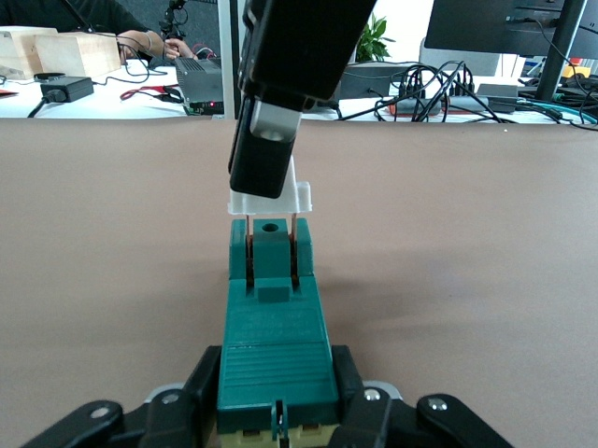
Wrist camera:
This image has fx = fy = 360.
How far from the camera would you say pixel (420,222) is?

29.4 cm

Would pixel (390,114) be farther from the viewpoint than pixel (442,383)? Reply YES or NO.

YES

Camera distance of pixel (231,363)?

13.1 cm

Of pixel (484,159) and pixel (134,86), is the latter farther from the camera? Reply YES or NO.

YES

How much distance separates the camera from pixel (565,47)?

76.8 cm

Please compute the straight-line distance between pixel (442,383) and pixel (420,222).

15.5 cm

